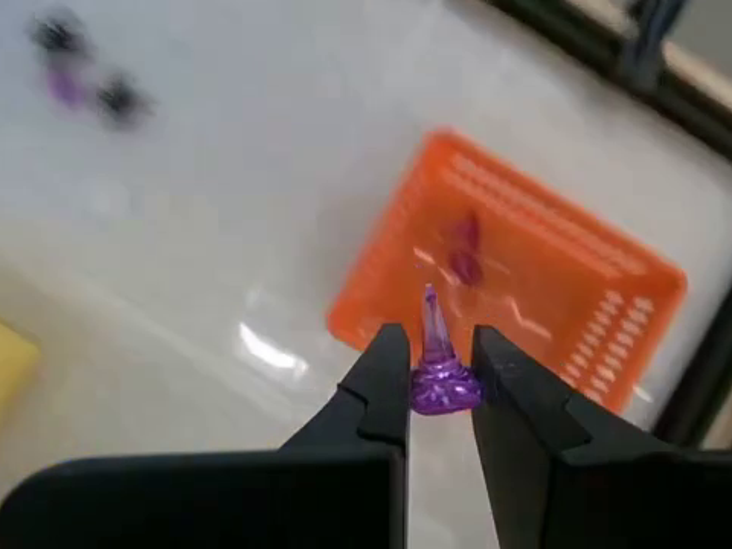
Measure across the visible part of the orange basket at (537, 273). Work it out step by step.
True size ≈ 15.1 cm
Edge pixels: (376, 225), (640, 372)
Apparent size = sqrt((640 - 376)^2 + (372 - 225)^2) = 302 px
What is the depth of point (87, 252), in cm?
27.5
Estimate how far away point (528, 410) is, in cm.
7.1
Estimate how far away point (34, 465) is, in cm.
27.4
